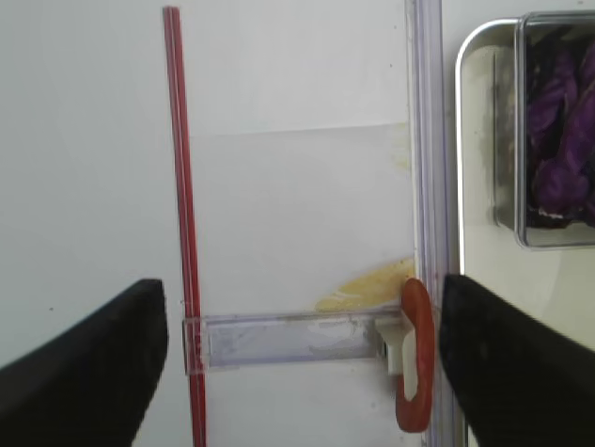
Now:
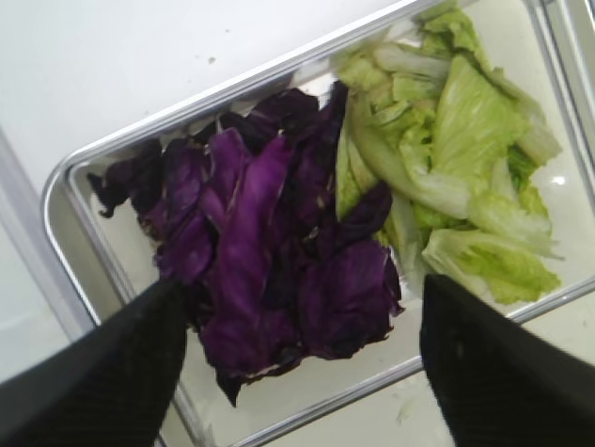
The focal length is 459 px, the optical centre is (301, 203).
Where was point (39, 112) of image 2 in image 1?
out of view
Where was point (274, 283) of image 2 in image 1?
[589, 157]
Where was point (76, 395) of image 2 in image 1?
on the gripper
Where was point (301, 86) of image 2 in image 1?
out of view
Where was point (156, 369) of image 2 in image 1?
on the gripper
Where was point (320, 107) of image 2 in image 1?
out of view
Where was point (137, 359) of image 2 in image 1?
on the gripper
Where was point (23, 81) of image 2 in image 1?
out of view
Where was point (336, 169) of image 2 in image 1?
out of view
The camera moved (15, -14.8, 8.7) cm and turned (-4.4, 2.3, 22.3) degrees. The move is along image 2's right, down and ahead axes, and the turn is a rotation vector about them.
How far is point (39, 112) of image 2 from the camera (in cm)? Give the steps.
Same point in image 1: out of view, so can't triangulate
Estimated depth ~ 21.1 cm
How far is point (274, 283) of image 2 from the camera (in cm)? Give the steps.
Same point in image 1: (589, 157)
Lens distortion: small
With the camera's turn undone = (589, 157) rotated by (4.4, -2.3, -22.3) degrees = (524, 21)
Shift in y = 21 - 283 = -262 px
Pixels from centre = 21 - 203 = -182 px
Depth = (focal length * move down - pixels from centre * move ahead) / shift = (459 * (-14.8) - (-182) * 8.7) / (-262) = (-6793.2 - (-1583.4)) / (-262) = -5209.8 / (-262) = 19.9 cm
